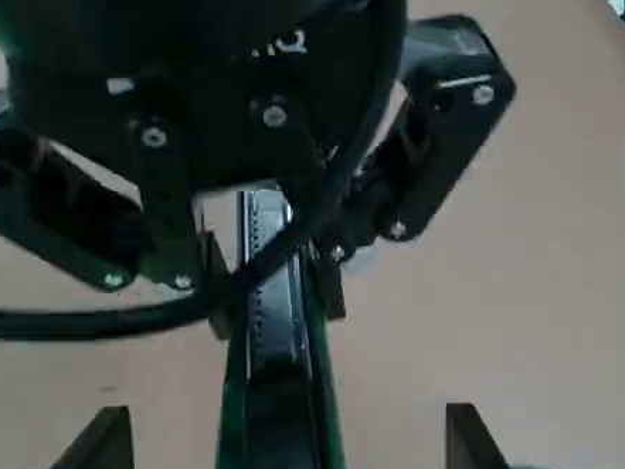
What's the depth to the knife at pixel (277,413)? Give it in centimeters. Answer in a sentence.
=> The camera sees the knife at pixel (277,413) at a depth of 13.3 centimeters.
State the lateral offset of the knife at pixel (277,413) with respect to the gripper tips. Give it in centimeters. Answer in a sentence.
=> The lateral move that lines the hand up with the knife at pixel (277,413) is 0.3 centimeters to the left.
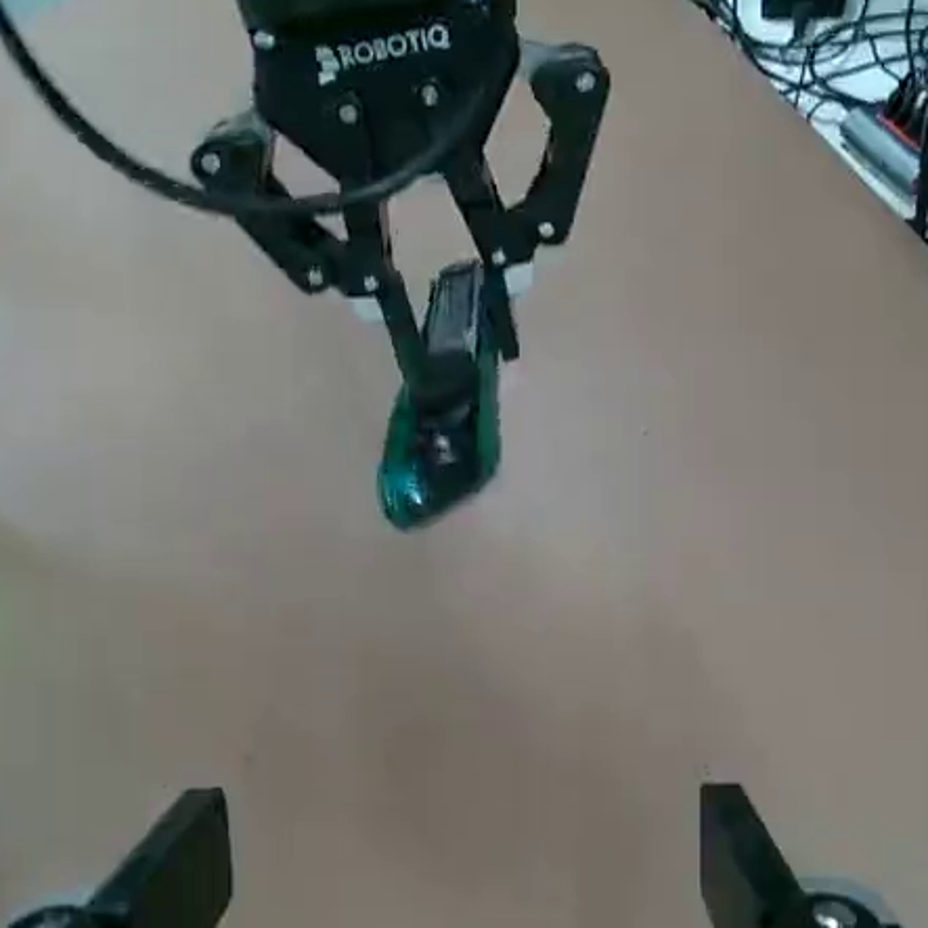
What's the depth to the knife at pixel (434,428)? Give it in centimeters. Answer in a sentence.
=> The camera sees the knife at pixel (434,428) at a depth of 26.6 centimeters.
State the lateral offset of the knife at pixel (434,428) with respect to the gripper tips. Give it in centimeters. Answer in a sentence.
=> The lateral move that lines the hand up with the knife at pixel (434,428) is 1.9 centimeters to the left.
